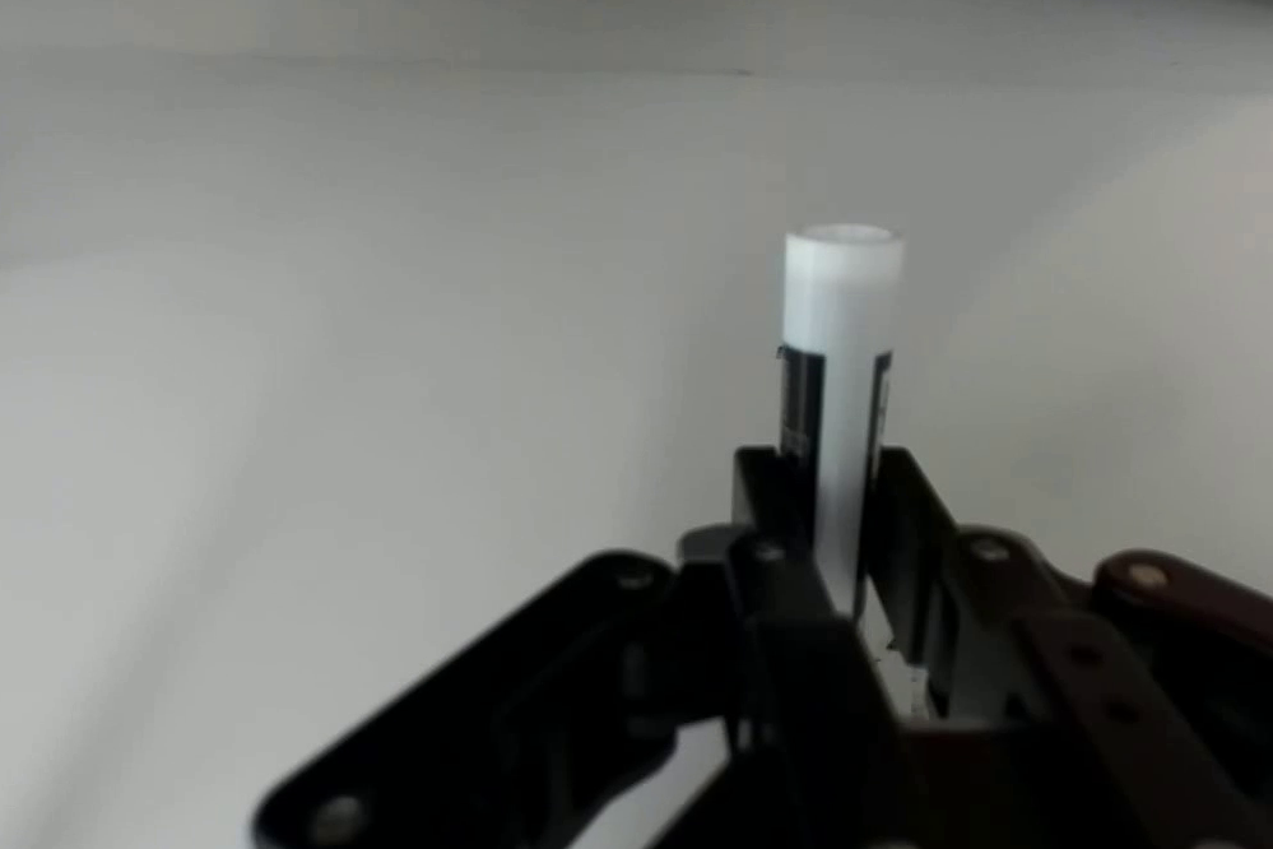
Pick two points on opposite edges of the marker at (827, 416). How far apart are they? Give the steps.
Real span ≈ 1.6 cm
Endpoints: (782, 412), (883, 423)
Span in the image = √((883 - 782)² + (423 - 412)²) = 102 px
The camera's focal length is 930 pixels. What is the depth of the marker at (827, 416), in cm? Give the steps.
Distance = focal length · real span / span in the image = 930 · 1.6 / 102 = 14.6 cm
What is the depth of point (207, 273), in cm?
36.2
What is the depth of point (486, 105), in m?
0.490
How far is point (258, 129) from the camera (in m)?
0.470
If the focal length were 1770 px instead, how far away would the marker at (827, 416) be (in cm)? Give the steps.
Distance = focal length · real span / span in the image = 1770 · 1.6 / 102 = 27.8 cm
